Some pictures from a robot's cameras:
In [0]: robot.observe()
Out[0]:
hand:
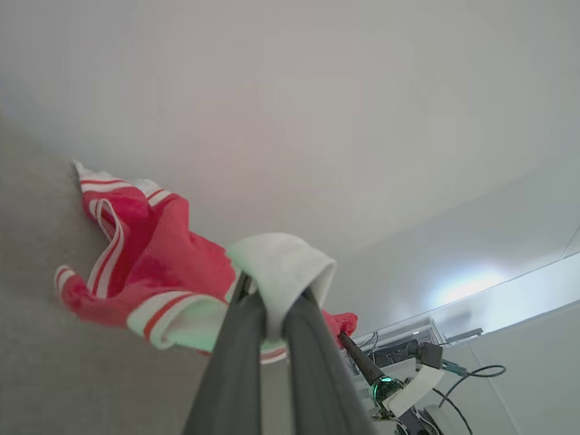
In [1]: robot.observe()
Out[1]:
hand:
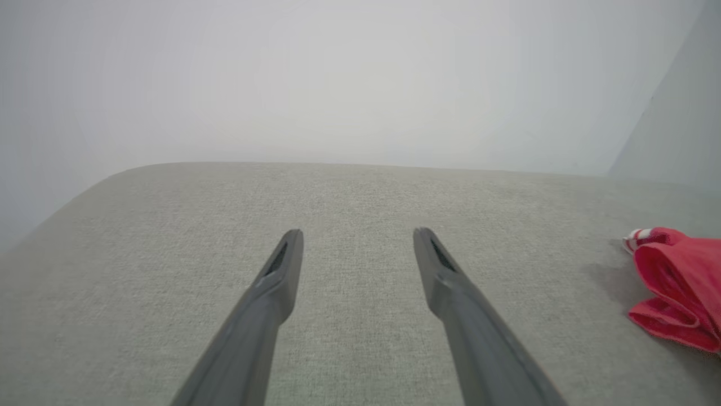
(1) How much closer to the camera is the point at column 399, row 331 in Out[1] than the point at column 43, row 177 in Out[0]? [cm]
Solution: 4.5 cm
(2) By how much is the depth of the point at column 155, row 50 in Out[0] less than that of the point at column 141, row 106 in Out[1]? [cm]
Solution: 17.7 cm
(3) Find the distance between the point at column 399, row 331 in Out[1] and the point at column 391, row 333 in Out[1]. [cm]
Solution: around 0.6 cm
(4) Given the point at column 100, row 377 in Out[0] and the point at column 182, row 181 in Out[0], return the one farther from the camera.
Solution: the point at column 182, row 181 in Out[0]
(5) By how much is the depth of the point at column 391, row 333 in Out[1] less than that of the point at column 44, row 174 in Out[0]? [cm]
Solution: 4.8 cm
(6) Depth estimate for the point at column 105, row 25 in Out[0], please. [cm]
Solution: around 31.6 cm
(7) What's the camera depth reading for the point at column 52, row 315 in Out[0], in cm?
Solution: around 18.6 cm
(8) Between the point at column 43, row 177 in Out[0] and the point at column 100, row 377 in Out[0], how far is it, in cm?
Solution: around 17.3 cm
